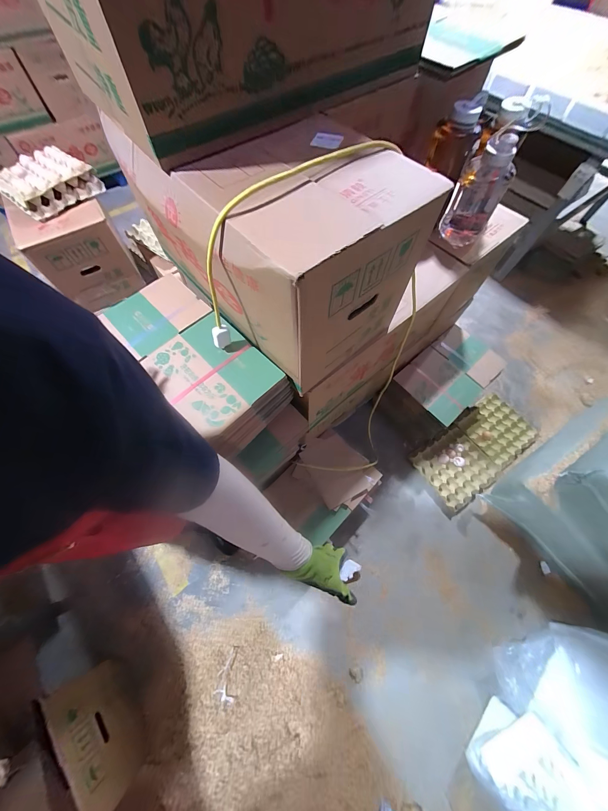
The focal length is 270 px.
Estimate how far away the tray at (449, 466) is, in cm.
126.0
